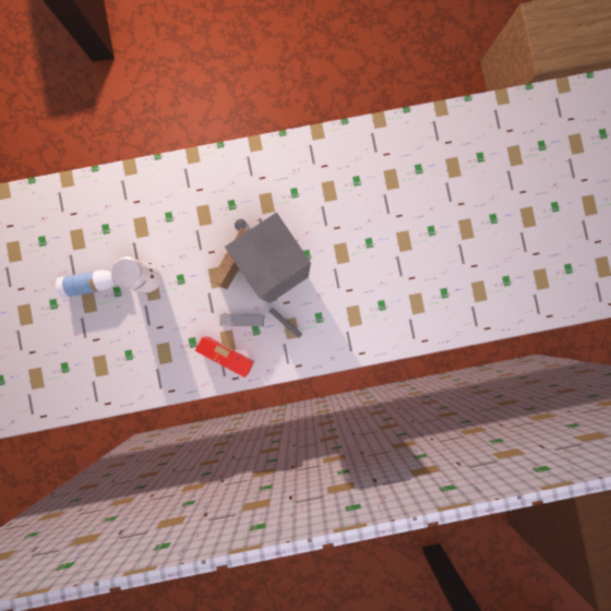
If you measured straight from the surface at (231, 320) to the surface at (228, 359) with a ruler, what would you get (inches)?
3.6 in

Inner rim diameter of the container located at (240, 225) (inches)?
1.1 in

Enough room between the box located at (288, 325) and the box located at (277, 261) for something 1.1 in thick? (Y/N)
N

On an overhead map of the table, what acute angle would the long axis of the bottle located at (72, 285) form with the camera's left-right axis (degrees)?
10°

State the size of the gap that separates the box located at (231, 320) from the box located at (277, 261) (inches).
1.2 in

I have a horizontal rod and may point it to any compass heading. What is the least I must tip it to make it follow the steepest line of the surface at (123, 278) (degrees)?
0°

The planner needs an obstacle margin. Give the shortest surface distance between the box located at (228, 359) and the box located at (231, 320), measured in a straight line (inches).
1.5 in

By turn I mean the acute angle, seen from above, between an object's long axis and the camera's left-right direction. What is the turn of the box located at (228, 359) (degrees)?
28°

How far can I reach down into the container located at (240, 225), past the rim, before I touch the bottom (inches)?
1.2 in

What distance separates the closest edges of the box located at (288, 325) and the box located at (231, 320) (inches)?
0.7 in

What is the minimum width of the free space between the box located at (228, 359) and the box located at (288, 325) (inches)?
4.4 in

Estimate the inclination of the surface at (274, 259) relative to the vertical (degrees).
90°

